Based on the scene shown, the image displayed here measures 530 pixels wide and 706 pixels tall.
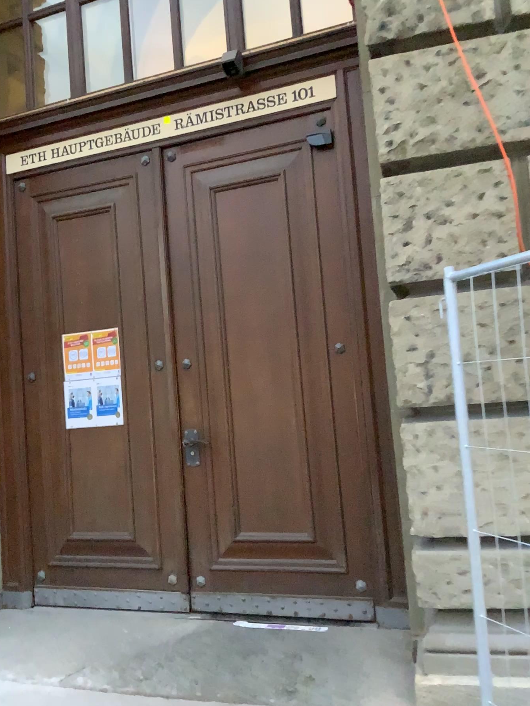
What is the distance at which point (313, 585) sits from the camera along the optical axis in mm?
3437

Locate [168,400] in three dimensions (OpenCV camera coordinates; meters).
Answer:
(-0.58, 0.28, 3.76)

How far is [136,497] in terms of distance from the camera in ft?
12.6

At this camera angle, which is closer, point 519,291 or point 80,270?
point 519,291

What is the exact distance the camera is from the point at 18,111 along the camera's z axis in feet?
14.0

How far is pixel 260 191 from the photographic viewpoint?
3.60 m

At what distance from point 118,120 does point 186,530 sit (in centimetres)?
254

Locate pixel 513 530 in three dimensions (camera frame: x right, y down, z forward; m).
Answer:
(0.94, 0.67, 2.37)

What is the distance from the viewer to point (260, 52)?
3.52 metres

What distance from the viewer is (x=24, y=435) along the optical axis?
4.12 m

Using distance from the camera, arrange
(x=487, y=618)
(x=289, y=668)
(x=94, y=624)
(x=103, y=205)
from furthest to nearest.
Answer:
1. (x=103, y=205)
2. (x=94, y=624)
3. (x=289, y=668)
4. (x=487, y=618)

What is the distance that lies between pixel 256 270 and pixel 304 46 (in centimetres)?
126

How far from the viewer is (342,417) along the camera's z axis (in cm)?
339

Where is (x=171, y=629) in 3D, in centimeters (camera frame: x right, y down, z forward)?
(-50, 149, 339)

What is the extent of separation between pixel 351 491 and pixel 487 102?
78.6 inches

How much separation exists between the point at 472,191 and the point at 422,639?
178cm

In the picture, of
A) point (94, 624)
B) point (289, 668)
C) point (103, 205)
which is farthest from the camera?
point (103, 205)

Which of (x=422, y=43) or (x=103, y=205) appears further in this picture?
(x=103, y=205)

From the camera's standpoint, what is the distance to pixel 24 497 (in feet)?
13.5

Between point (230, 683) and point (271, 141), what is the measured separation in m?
2.79

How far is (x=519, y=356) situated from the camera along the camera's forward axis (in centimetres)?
210

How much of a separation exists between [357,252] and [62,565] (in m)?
2.65

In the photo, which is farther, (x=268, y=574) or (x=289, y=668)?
(x=268, y=574)
